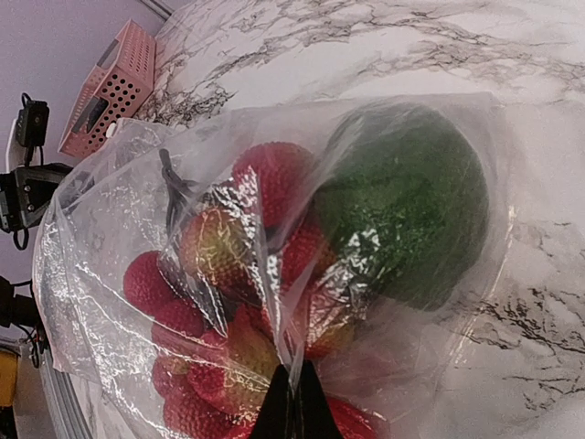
### Camera distance of the point at [148, 24]? [cm]
69.6

### If I drew a straight line from the point at [292, 52] to the point at [134, 13], how long would it be? [cm]
69.8

### i need the depth for the point at [134, 13]
[cm]
65.8

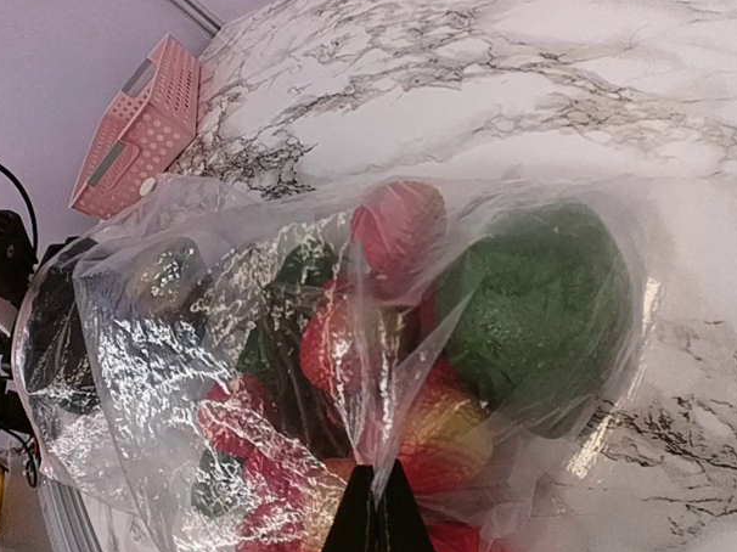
### Camera distance of the point at [600, 511]? [cm]
12.3

### If I drew a straight line from the point at [600, 511] to the point at [589, 277], how long would it be? [cm]
8.8

### i need the depth for the point at [589, 277]
[cm]
13.5

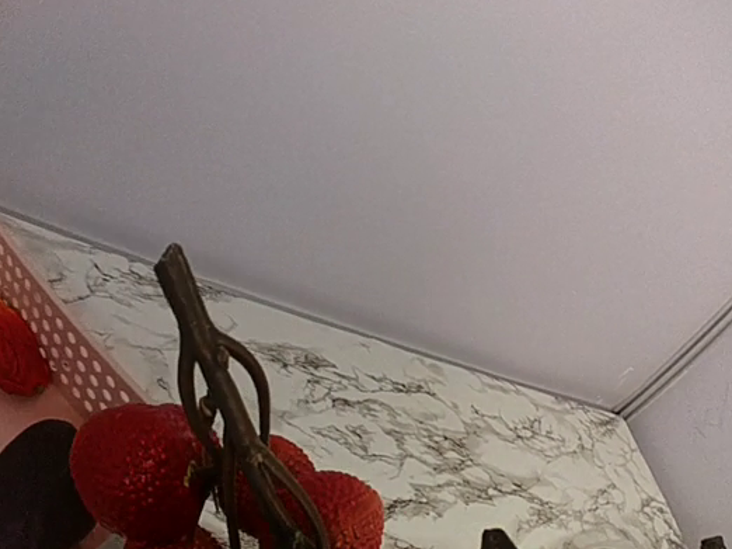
### Camera distance of the point at [556, 135]? [cm]
49.5

### If I drew a straight line from the point at [679, 468] to the point at [25, 508], how long would it be? [cm]
99.1

### i need the depth for the point at [225, 107]
[cm]
42.7

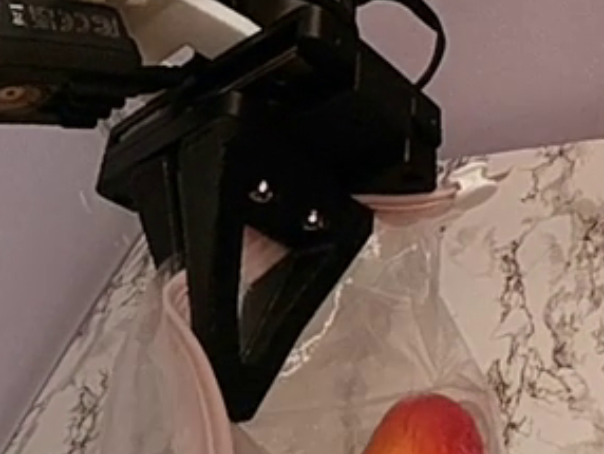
### Camera distance of the point at [53, 410]? [cm]
69.9

### If I drew a straight line from the point at [26, 64] to the point at [180, 275], how long would it be? [cm]
7.2

### i need the depth for the point at [26, 64]
[cm]
15.7

